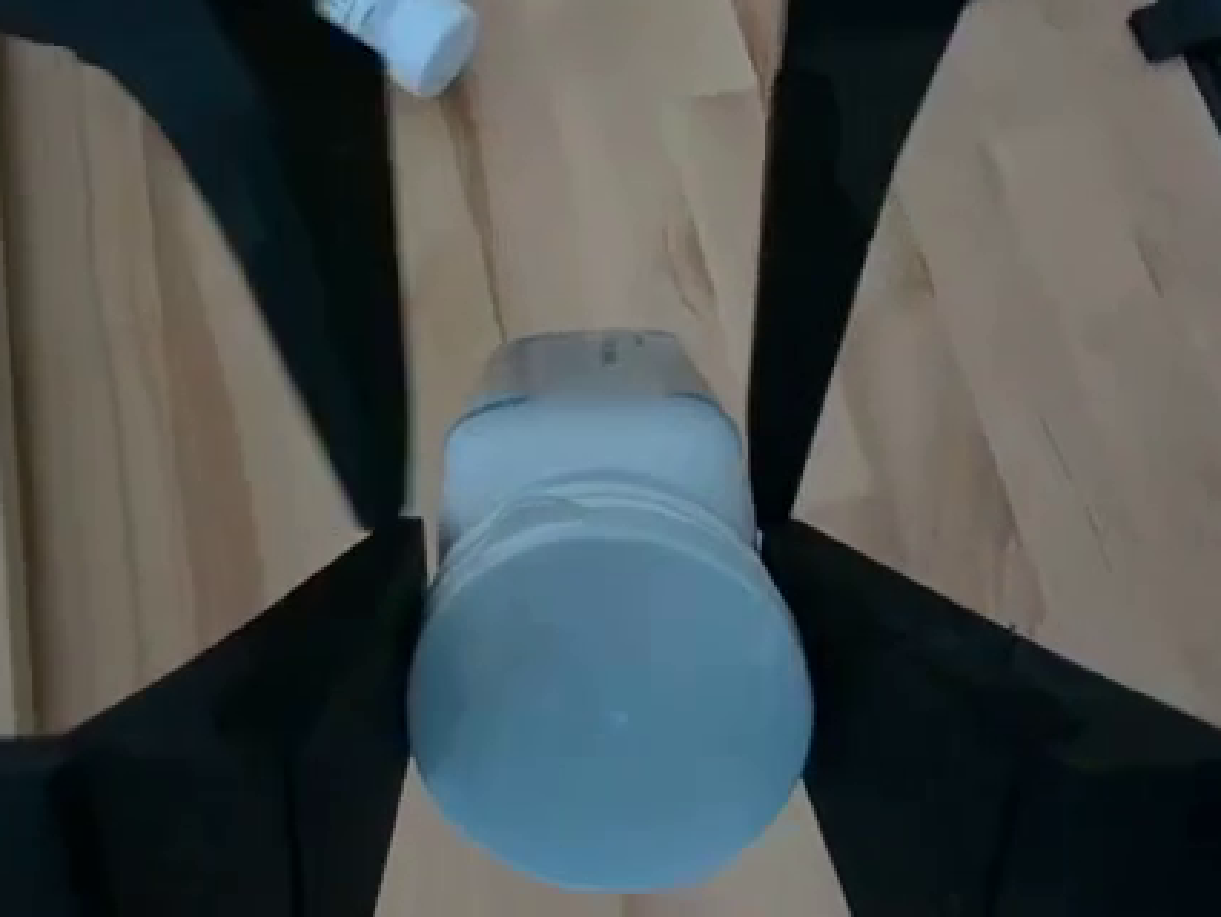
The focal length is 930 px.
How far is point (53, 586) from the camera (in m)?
0.361
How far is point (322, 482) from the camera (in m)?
0.372
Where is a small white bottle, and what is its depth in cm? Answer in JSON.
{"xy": [611, 689], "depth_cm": 8.2}
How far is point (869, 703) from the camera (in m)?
0.080
